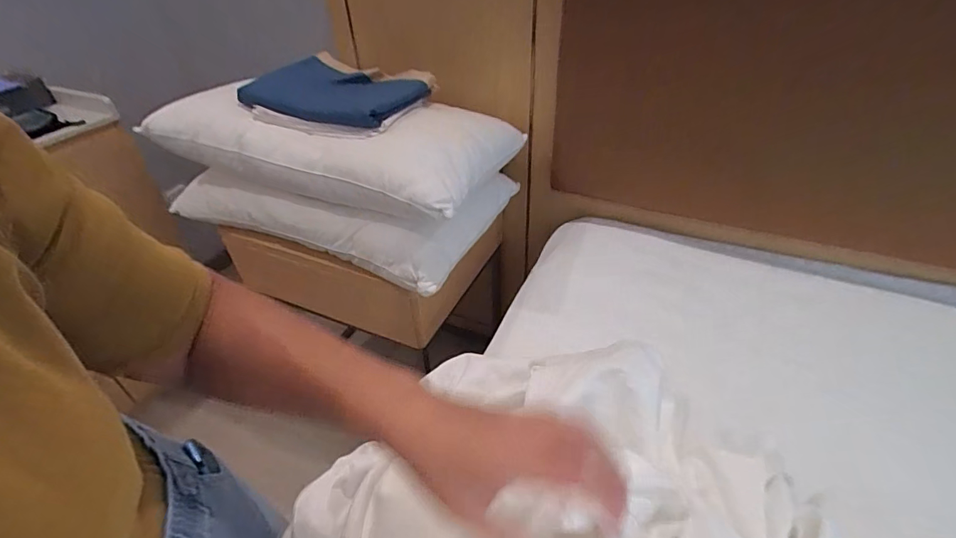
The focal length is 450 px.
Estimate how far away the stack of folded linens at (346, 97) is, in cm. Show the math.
Edges: (237, 99), (431, 87)
True span ≈ 40.1 cm
Apparent span = sqrt((431 - 237)^2 + (99 - 87)^2) = 194 px
Depth = focal length * true span / apparent span = 450 * 40.1 / 194 = 93.0 cm
